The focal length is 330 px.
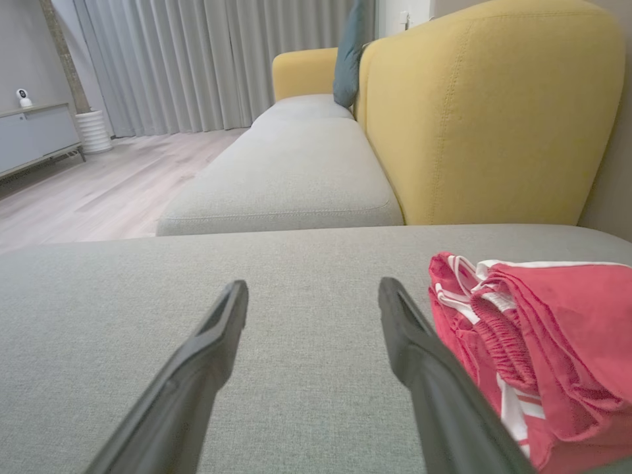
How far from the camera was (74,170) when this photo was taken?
261.2cm

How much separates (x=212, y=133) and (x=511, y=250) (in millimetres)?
3655

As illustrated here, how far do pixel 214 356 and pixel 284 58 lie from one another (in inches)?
119.58

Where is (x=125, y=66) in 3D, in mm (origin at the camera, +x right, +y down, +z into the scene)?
(-2050, -1839, 3530)

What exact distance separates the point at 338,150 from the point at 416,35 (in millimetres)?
344

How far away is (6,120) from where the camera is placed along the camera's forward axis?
6.965ft

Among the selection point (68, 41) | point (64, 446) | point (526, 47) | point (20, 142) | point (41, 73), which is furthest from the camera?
point (68, 41)

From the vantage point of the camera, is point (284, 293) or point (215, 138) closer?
point (284, 293)

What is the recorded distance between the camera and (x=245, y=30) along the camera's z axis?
3.375 m

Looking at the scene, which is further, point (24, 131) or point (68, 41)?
point (68, 41)

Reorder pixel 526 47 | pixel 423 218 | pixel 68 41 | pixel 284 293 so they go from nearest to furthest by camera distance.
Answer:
pixel 284 293
pixel 526 47
pixel 423 218
pixel 68 41

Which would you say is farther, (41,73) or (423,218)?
(41,73)

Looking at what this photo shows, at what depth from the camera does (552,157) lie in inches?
21.92

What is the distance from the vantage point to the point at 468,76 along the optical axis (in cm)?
52.5

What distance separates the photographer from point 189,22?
3.335m

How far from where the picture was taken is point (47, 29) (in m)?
2.891

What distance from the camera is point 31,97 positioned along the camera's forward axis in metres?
2.707

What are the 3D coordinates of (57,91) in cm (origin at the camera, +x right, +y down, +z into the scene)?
(-238.7, -134.6, 297.0)

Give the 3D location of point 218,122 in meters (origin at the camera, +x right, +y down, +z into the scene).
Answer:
(-1.114, -1.296, 3.771)

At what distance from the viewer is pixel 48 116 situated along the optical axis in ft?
8.162

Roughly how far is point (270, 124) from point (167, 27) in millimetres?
2762

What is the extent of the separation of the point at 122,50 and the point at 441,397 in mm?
4457

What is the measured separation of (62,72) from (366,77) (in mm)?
2978
